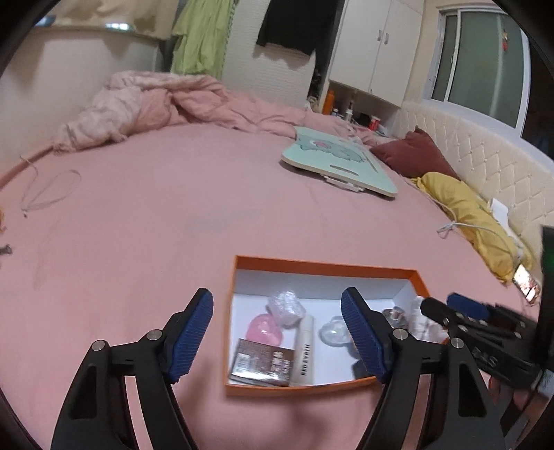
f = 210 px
How far from the surface at (123, 117) is the surface at (282, 317)?
=> 85.3 cm.
Guess how far the surface at (253, 178) is from the lens.
=> 50.2 cm.
At what distance from the camera does the surface at (399, 274) appear?
=> 24.4 cm.
